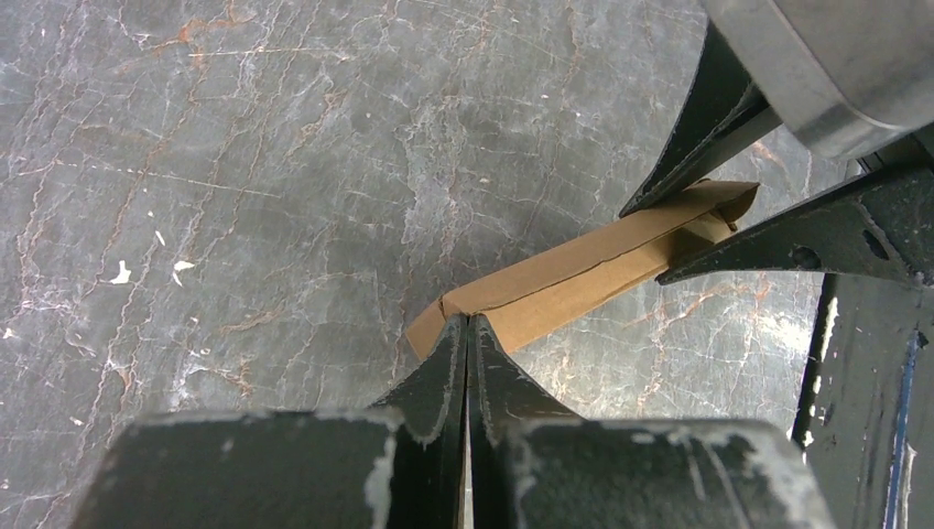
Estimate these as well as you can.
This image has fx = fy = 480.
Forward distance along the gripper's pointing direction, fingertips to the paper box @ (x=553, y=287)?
Approx. 1.9 centimeters
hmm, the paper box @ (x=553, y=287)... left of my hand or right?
Right
